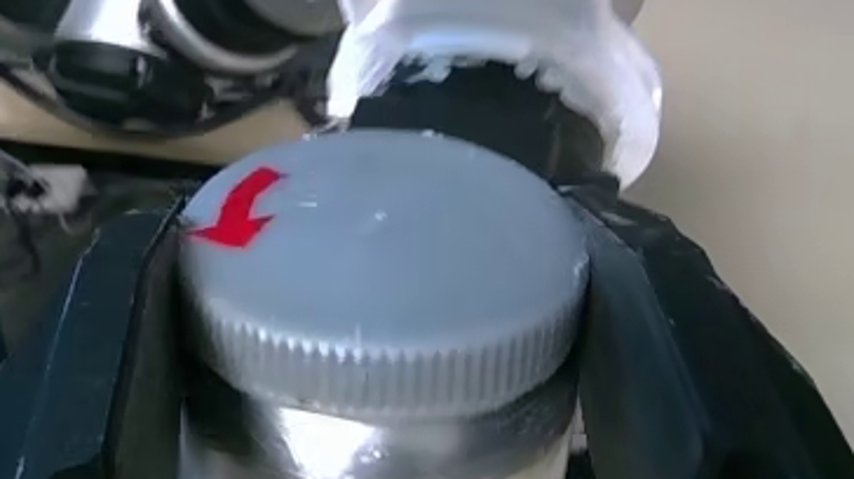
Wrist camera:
width (the round grey cap near column 376, row 275): 4.7 centimeters.
the round grey cap near column 376, row 275 distance to camera: 10.5 centimeters.
